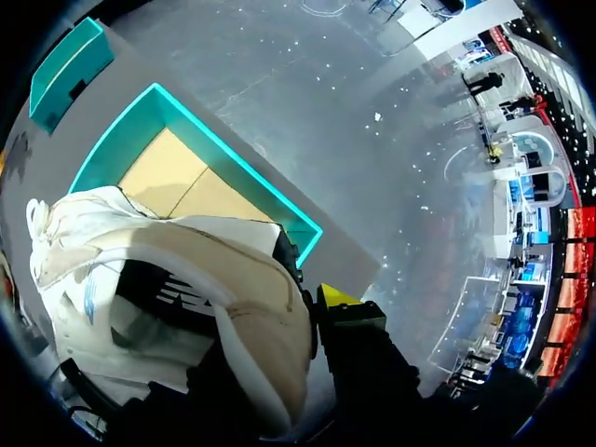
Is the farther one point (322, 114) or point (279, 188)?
point (322, 114)

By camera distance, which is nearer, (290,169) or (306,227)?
(306,227)

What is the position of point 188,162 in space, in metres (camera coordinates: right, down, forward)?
(-0.228, -0.105, 0.340)

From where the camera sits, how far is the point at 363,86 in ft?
1.774

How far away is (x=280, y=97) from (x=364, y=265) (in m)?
0.488

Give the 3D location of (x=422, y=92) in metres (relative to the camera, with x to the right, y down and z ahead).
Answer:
(0.594, -0.604, 0.706)

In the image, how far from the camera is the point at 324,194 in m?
0.464

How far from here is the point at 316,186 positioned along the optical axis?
456 millimetres

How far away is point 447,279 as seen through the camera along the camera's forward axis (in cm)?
70.3

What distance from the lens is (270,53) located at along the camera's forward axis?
420 millimetres

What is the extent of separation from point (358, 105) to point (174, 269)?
0.621 m

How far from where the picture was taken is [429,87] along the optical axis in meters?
0.759

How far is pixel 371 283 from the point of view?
510 mm

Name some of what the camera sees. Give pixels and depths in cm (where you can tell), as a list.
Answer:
- shoe (178,298)
- box (237,158): 25.1 cm

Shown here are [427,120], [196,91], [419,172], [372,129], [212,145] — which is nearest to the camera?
[212,145]

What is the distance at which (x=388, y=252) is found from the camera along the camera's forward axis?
53.7cm

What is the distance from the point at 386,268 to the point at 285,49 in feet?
2.384

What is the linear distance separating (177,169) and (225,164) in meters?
0.139
